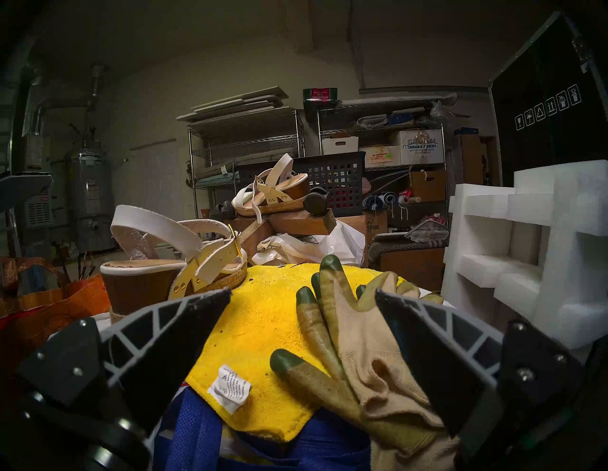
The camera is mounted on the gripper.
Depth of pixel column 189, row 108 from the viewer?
Measured from the camera, pixel column 189, row 108 is 2.770 meters away.
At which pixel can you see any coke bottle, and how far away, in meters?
I'd need a view that shows the coke bottle, and this one doesn't.
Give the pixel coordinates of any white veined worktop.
I can't tell, because I don't see any white veined worktop.
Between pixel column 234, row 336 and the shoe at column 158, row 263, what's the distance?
The straight-line distance between pixel column 234, row 336 and the shoe at column 158, row 263 is 0.098 meters.
